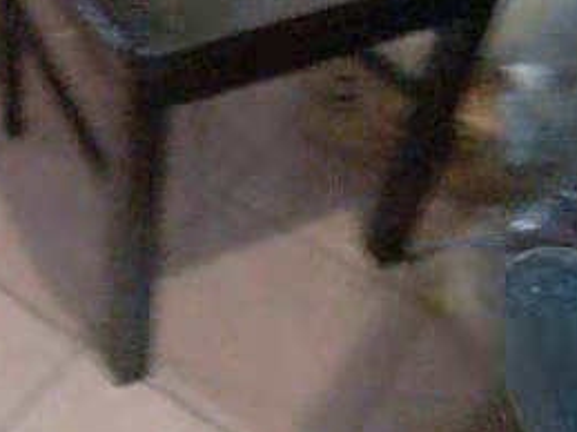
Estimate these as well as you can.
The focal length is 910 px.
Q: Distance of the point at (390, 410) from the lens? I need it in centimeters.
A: Looks like 95.4 cm.
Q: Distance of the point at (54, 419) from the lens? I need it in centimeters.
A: Looks like 88.2 cm.
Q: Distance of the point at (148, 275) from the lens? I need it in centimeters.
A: Looks like 80.7 cm.
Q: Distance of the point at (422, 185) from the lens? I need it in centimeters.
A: Looks like 100.0 cm.
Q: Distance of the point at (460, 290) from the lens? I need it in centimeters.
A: Looks like 101.6 cm.
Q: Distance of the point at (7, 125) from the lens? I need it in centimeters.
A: Looks like 111.8 cm.
